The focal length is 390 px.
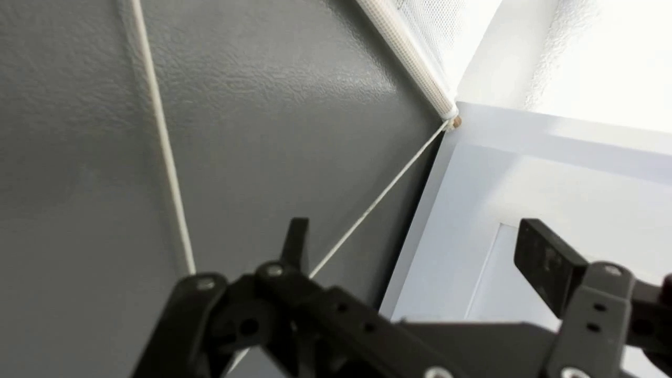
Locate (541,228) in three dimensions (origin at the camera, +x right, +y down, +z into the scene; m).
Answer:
(0.077, 0.015, 0.146)

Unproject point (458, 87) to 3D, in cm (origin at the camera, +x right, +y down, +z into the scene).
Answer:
(11.7, -10.0, 37.6)

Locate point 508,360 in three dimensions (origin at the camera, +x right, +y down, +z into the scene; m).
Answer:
(0.037, 0.037, 0.084)

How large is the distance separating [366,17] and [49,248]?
20.7 centimetres

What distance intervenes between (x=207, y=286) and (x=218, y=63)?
0.114m

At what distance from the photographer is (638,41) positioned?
0.539m

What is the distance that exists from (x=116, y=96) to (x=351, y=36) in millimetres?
142

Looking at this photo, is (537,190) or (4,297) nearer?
(4,297)

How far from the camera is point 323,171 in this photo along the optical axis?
0.253 metres

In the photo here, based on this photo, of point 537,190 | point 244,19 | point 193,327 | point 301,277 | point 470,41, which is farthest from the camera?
point 470,41

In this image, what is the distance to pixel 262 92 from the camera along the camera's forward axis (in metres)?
0.201

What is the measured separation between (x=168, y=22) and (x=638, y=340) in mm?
200

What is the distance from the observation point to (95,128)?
14.9cm

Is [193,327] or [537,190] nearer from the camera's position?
[193,327]

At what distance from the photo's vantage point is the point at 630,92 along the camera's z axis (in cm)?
52.7

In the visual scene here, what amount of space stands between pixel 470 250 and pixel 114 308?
250mm

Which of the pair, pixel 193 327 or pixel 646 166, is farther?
pixel 646 166

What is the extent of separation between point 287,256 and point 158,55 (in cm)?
10.2

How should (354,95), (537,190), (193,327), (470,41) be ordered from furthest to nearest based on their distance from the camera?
1. (470,41)
2. (537,190)
3. (354,95)
4. (193,327)

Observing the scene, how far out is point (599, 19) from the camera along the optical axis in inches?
22.49

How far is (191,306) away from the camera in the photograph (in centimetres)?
9.8

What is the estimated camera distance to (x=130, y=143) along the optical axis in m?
0.160

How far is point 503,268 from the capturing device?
0.296 m
